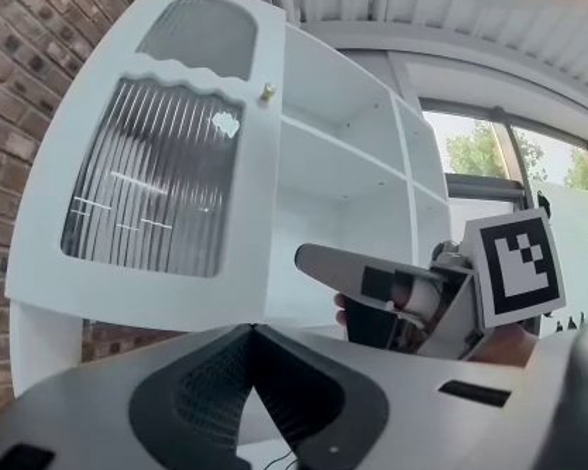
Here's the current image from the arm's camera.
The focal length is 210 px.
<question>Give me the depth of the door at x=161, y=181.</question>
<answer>approx. 0.218 m</answer>
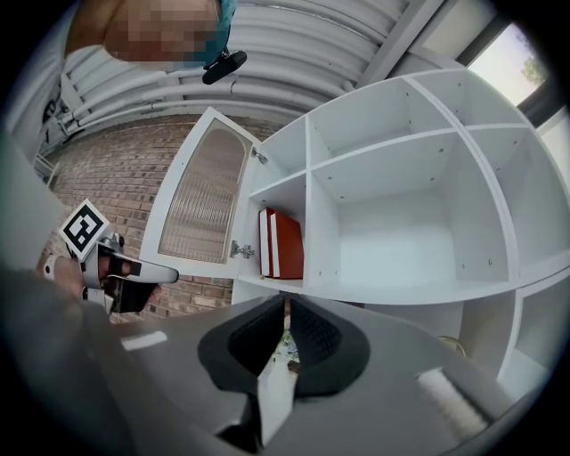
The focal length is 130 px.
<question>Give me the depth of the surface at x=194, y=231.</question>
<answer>approx. 0.362 m</answer>
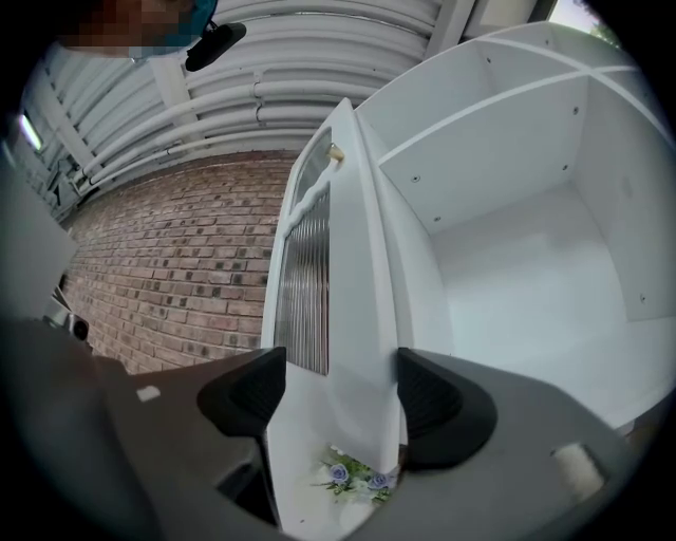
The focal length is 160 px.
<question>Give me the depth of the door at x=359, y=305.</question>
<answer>approx. 0.117 m</answer>
